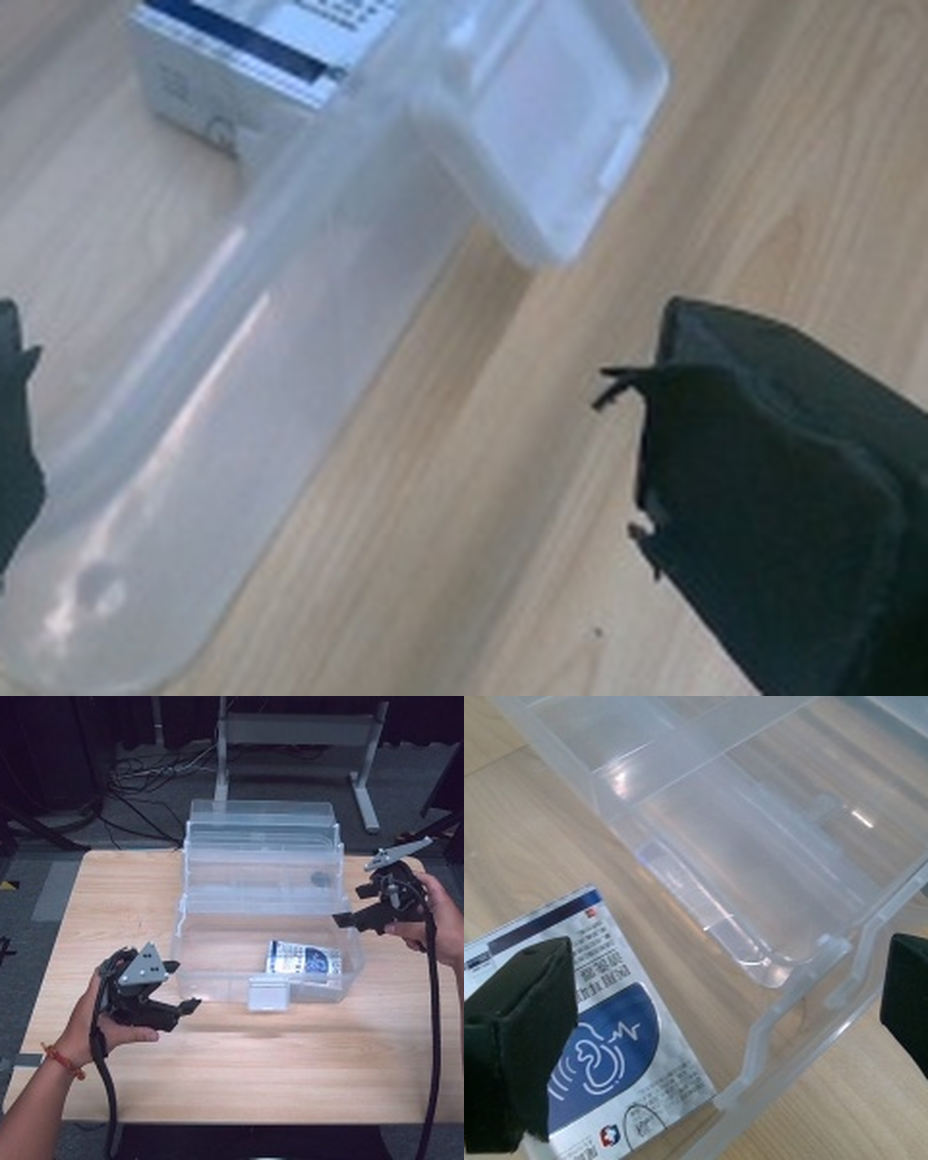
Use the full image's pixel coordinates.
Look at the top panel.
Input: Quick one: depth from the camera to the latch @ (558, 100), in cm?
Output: Somewhere near 21.5 cm.
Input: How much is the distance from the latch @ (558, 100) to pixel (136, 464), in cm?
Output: About 12.7 cm apart.
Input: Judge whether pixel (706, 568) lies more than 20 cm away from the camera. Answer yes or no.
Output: no
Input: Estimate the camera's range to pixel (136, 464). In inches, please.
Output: Its depth is about 9.0 in.
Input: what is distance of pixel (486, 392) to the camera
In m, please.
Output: Somewhere near 0.256 m.
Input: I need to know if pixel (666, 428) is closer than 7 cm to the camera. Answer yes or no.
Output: no
